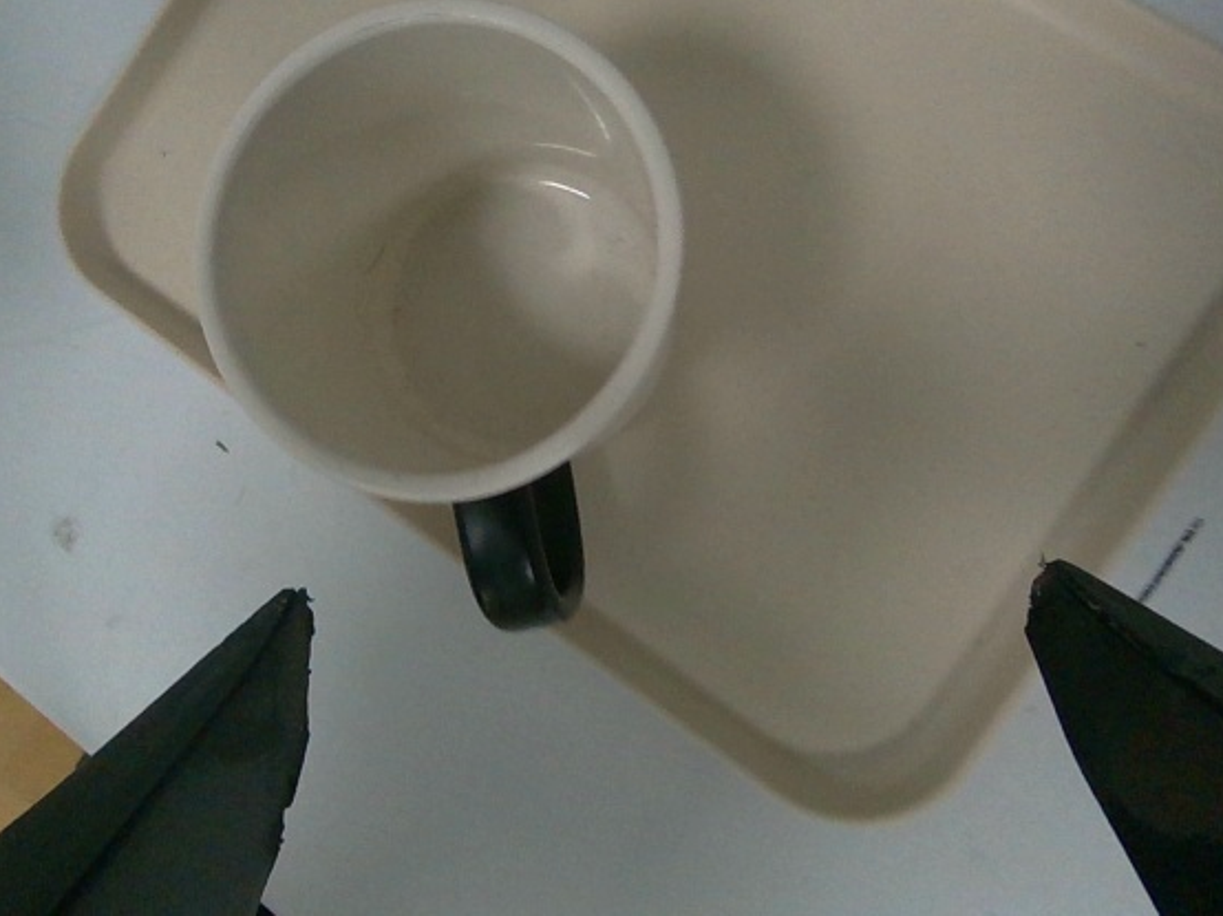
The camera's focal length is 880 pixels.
Is the breadth of the mug smaller than 20 cm? Answer: Yes
